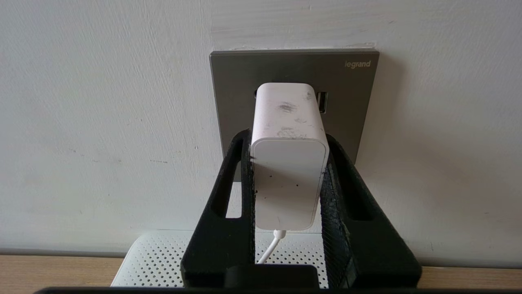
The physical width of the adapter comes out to 1.2 inches.
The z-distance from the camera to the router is 8.0 inches.
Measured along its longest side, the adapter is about 2.8 inches.
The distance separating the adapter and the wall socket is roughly 2.1 inches.
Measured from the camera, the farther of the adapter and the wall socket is the wall socket.
